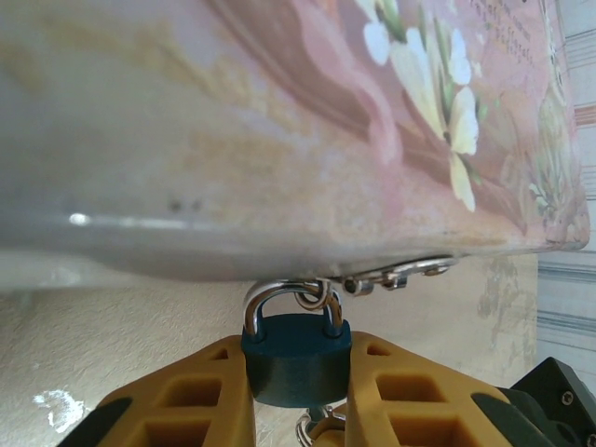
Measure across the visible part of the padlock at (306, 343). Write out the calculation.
Physical size ~ 2.5 cm
Opposite edges: (241, 345), (350, 342)
Size in the image = sqrt((350 - 241)**2 + (345 - 342)**2) = 109 px
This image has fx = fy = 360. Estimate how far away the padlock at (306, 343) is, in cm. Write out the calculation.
Depth = focal length * physical size / size in the image = 360 * 2.5 / 109 = 8.3 cm
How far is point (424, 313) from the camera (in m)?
0.262
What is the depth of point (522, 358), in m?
0.445
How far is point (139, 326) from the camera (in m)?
0.122
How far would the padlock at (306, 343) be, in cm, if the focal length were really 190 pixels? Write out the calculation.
Depth = focal length * physical size / size in the image = 190 * 2.5 / 109 = 4.4 cm
